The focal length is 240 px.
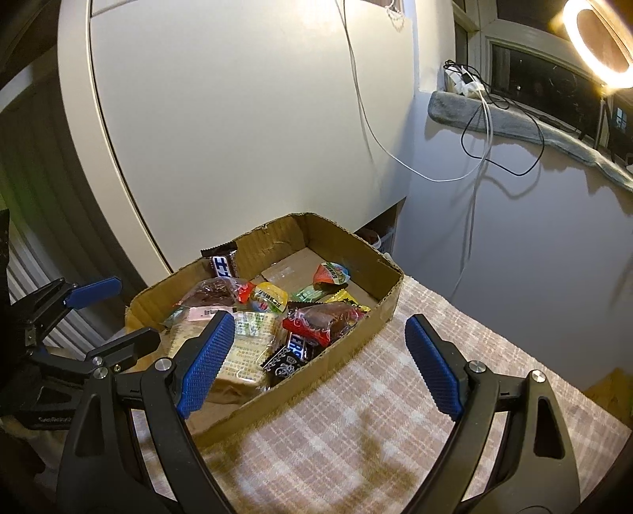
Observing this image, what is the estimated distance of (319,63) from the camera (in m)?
0.296

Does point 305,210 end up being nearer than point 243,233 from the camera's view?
No

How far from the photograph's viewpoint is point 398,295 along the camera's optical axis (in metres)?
0.225

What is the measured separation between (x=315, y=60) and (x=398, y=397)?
443 mm

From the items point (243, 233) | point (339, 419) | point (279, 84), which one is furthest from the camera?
point (243, 233)

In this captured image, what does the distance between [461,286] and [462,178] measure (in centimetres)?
34.0

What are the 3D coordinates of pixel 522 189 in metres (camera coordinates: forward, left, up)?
(0.397, -0.467, 0.139)

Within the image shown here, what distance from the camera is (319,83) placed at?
1.039ft

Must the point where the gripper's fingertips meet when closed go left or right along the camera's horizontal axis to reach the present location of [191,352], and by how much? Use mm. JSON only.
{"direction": "left", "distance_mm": 49}

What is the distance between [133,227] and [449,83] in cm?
81.1

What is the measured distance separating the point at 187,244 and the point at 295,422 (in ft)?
0.852

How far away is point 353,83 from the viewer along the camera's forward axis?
0.358 m

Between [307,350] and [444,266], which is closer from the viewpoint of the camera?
[307,350]

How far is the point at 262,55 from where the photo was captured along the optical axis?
23.7 centimetres

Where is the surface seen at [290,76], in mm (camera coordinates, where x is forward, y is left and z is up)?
(282, 39, 246)

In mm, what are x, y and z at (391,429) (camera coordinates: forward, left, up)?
(162, -64, -156)

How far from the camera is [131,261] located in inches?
9.54

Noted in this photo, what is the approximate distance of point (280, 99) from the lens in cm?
29.3

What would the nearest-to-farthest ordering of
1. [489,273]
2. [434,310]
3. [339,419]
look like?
1. [339,419]
2. [434,310]
3. [489,273]

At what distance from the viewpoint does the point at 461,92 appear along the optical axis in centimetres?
47.3

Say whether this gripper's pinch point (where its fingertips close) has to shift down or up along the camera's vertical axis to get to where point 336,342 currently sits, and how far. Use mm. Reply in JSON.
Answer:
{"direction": "down", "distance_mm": 32}

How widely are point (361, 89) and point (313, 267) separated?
33.7 cm

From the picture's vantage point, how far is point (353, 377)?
0.675 ft

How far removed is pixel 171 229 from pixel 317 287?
20.2 cm

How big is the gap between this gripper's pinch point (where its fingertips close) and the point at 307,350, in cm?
8.7

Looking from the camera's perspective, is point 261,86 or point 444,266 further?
point 444,266

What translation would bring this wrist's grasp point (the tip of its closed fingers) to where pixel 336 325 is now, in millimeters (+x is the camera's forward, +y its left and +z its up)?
(56, -13, -22)
